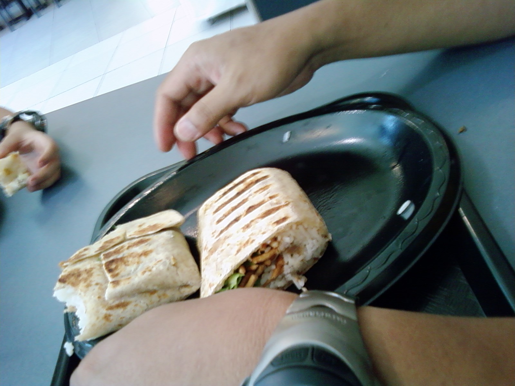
| the halved wrap @ (x=127, y=274) distance from lens (cm) | 24.9 |
